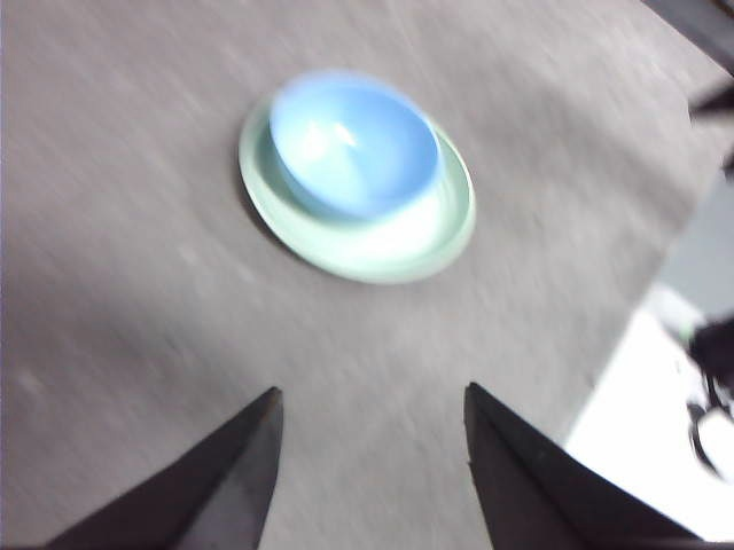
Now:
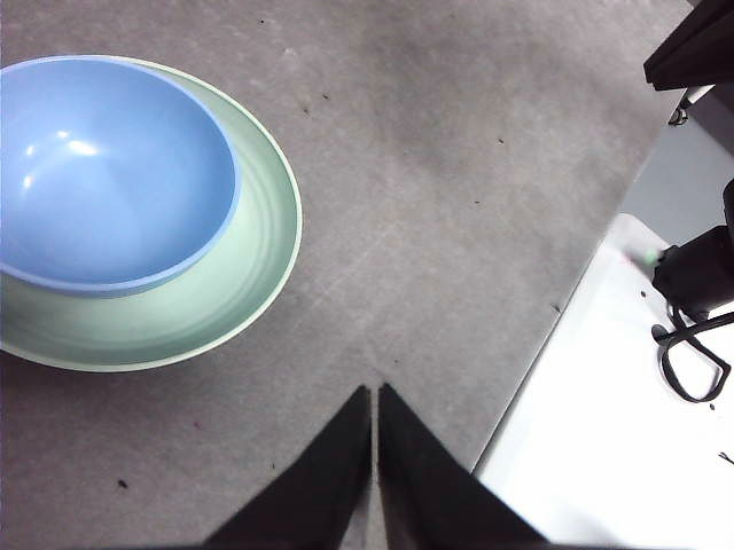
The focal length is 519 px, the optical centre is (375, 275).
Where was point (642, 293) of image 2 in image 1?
[677, 369]
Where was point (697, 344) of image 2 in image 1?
[733, 416]
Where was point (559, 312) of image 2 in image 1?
[591, 386]
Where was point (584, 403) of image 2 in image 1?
[616, 474]
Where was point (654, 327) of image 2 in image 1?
[688, 400]
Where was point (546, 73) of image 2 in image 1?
[581, 152]
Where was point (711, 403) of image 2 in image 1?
out of view
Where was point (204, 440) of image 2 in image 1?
hidden
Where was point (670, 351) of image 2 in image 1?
[705, 423]
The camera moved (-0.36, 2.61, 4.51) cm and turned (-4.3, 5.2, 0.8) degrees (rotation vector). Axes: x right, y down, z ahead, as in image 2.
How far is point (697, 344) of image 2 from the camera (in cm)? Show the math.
Match in image 1: (733, 416)
Lens distortion: small
Corrected for the turn = (733, 416) rotated by (4.3, -5.2, -0.8) degrees = (664, 364)
Disparity in x = 664 - 697 = -33 px
Pixels from centre = 664 - 375 = 289 px
Depth = (focal length · move right - pixels from centre · move ahead) / disparity = (519 · (-0.36) - 289 · 4.51) / (-33) = (-186.84 - 1303.39) / (-33) = -1490.23 / (-33) = 45.2 cm
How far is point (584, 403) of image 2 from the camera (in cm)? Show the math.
Match in image 1: (616, 474)
Lens distortion: small
Corrected for the turn = (616, 474) rotated by (4.3, -5.2, -0.8) degrees = (558, 421)
Disparity in x = 558 - 584 = -26 px
Pixels from centre = 558 - 375 = 183 px
Depth = (focal length · move right - pixels from centre · move ahead) / disparity = (519 · (-0.36) - 183 · 4.51) / (-26) = (-186.84 - 825.33) / (-26) = -1012.17 / (-26) = 38.9 cm
